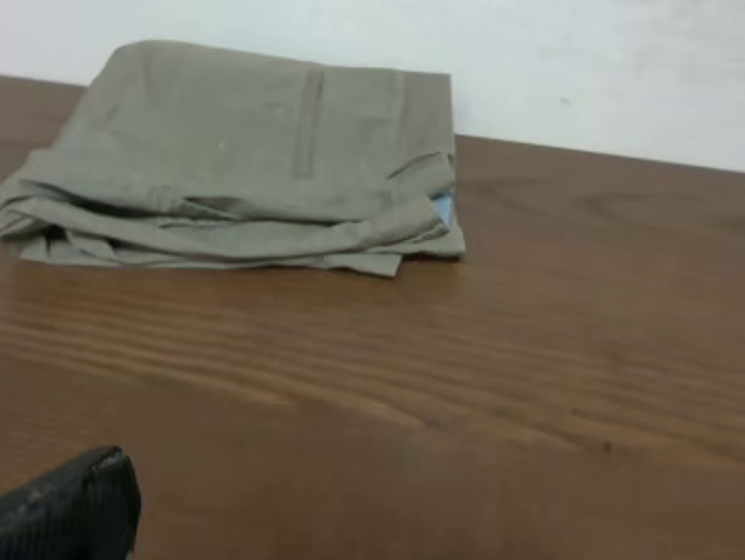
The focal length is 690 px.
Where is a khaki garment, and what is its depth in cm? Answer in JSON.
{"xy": [236, 158], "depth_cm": 48.1}
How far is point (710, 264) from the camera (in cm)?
47.3
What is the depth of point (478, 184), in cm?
54.2
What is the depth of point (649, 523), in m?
0.290
